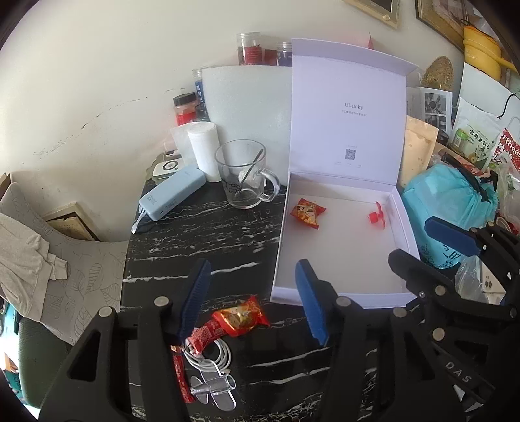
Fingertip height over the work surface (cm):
16.6
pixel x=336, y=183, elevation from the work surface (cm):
4.3
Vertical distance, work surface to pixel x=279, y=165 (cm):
5.3
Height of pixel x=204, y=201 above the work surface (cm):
0.0
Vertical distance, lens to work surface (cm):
28.6
